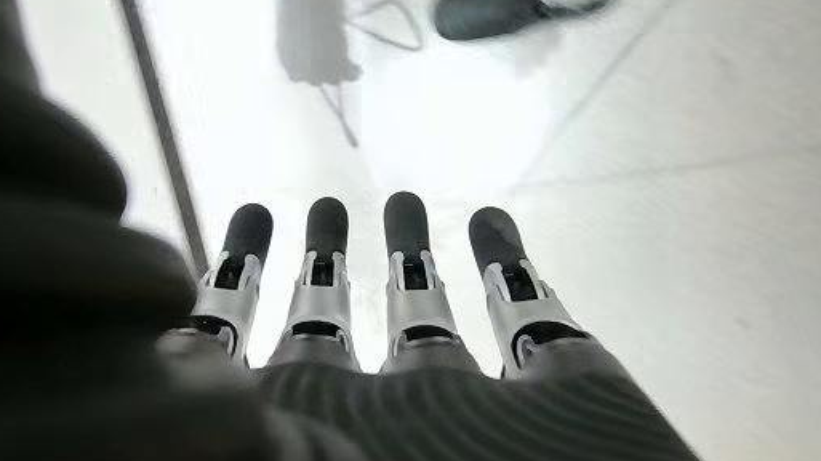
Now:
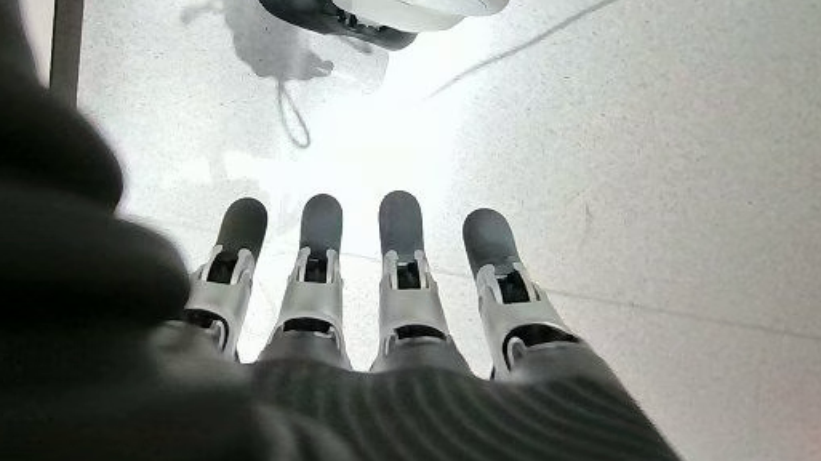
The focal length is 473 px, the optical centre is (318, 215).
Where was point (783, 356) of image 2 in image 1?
out of view
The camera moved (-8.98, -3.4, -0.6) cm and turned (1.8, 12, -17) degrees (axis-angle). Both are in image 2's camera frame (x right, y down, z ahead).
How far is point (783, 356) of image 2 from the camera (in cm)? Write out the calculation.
In image 1: out of view, so can't triangulate
Estimated depth ~ 57.4 cm
